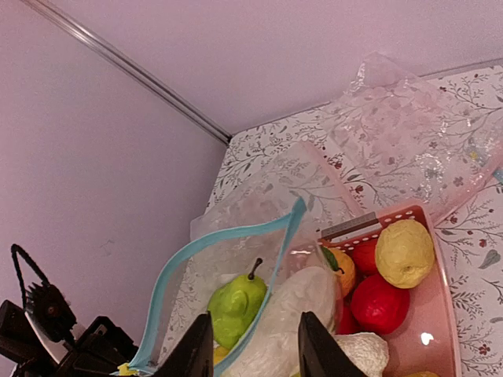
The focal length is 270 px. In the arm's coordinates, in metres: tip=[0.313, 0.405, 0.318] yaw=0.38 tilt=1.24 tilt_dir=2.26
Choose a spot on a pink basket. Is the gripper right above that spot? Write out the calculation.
Pink basket: pixel (423, 345)
Going straight down, the gripper lands at: (411, 335)
Offset right in the image: about 0.013 m
Offset up in the image: about -0.018 m
Image right, in the arm's axes = (cos(yaw), sin(yaw)) = (cos(0.38), sin(0.38)) = (0.929, 0.371)
Image up, in the arm's axes = (-sin(yaw), cos(yaw)) = (-0.371, 0.929)
Move = offset right * image right + offset up * image up = 0.013 * (0.929, 0.371) + (-0.018) * (-0.371, 0.929) = (0.019, -0.012) m
New position = tip + move = (0.313, 0.405) + (0.019, -0.012) = (0.332, 0.393) m
Length of the move = sqrt(0.019^2 + (-0.012)^2) = 0.022 m
Lined up (within 0.02 m)? 0.022 >= 0.02, so no
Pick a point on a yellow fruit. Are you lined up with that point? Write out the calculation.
Yellow fruit: pixel (404, 247)
Going straight down, the gripper lands at: (411, 335)
Offset right in the image: about 0.035 m, ignoring height (the point only appears left of the landing spot because of the viewpoint)
Offset up in the image: about 0.080 m
Image right, in the arm's axes = (cos(yaw), sin(yaw)) = (cos(0.38), sin(0.38)) = (0.929, 0.371)
Image up, in the arm's axes = (-sin(yaw), cos(yaw)) = (-0.371, 0.929)
Move = offset right * image right + offset up * image up = 0.035 * (0.929, 0.371) + 0.080 * (-0.371, 0.929) = (0.003, 0.087) m
New position = tip + move = (0.313, 0.405) + (0.003, 0.087) = (0.316, 0.492) m
Length of the move = sqrt(0.003^2 + 0.087^2) = 0.087 m
Lined up (within 0.02 m)? 0.087 >= 0.02, so no
